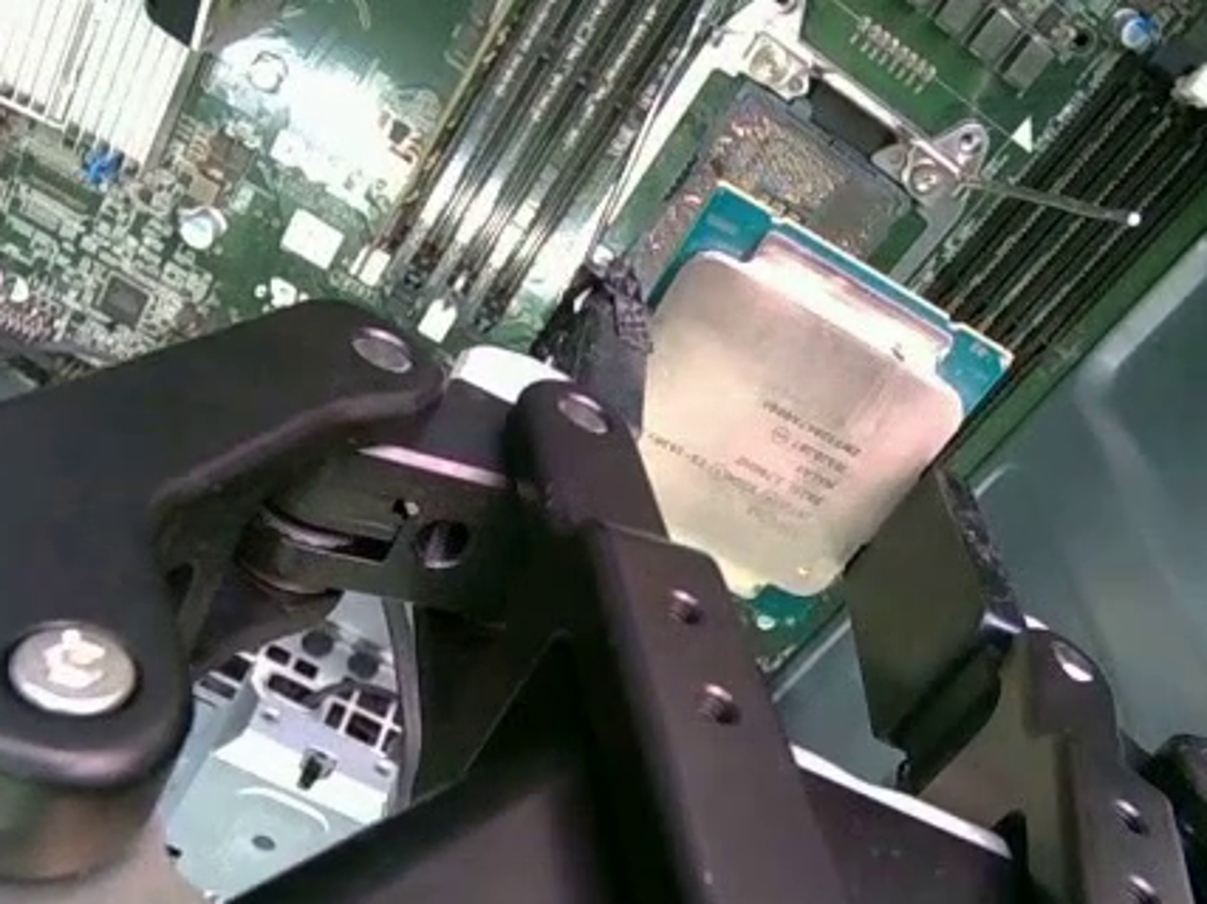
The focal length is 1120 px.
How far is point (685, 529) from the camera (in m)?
0.160
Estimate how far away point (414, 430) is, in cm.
10.8
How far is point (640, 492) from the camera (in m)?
0.108
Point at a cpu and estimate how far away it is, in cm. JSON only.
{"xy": [787, 425], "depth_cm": 15.1}
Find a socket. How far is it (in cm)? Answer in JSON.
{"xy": [815, 142], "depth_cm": 27.0}
